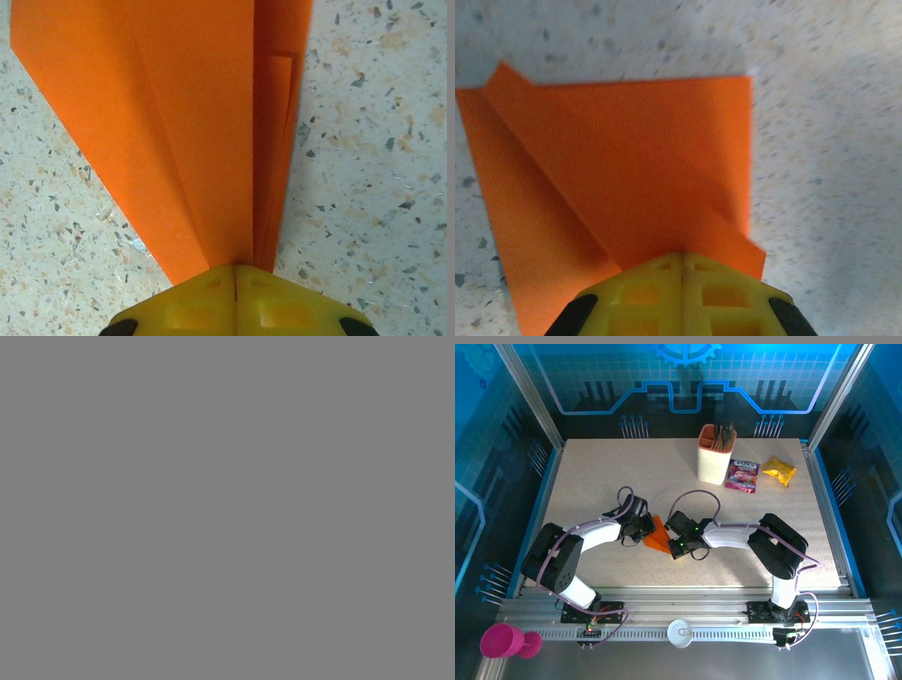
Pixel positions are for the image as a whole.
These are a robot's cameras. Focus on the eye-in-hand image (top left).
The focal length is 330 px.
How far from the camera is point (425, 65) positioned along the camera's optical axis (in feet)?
0.240

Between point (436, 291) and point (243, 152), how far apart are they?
5.9 cm

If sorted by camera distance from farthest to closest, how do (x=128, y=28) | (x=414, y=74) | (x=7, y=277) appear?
(x=7, y=277), (x=128, y=28), (x=414, y=74)

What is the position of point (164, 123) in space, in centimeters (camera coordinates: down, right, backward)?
(-1.3, -1.7, -9.4)

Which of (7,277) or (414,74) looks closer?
(414,74)

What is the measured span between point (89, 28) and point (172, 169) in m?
0.050

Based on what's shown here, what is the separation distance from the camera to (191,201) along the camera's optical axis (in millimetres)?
94

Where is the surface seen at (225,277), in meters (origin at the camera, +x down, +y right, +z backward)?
(0.028, 0.000, -0.083)

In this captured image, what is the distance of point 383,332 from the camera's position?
84 mm

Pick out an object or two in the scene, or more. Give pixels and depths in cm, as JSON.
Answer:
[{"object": "folded orange paper", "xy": [182, 84], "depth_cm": 8.9}]

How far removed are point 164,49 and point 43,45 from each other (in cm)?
4.4

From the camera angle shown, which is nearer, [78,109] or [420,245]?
[420,245]

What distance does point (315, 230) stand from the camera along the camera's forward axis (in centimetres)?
8.6

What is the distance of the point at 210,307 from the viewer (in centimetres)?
7.1

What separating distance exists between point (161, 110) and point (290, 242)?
0.052 meters

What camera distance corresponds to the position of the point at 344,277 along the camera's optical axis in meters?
0.085

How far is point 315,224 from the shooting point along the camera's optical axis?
0.086 meters

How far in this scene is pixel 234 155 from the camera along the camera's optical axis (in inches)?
3.44
